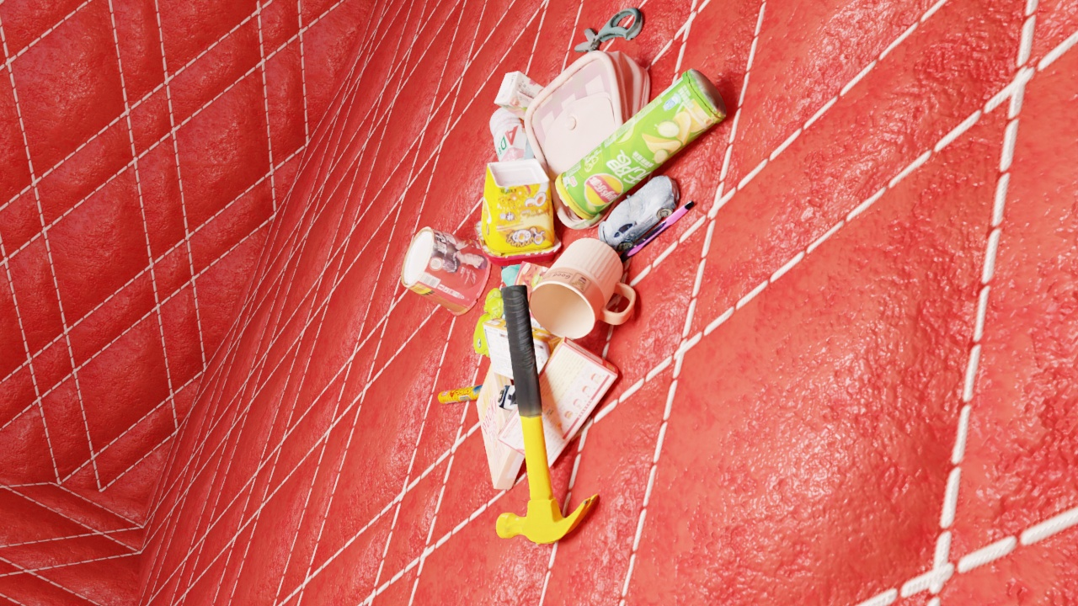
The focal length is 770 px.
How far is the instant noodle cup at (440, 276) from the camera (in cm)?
130.7
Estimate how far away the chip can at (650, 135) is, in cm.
94.2
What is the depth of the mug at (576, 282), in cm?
93.4
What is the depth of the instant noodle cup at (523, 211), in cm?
110.6
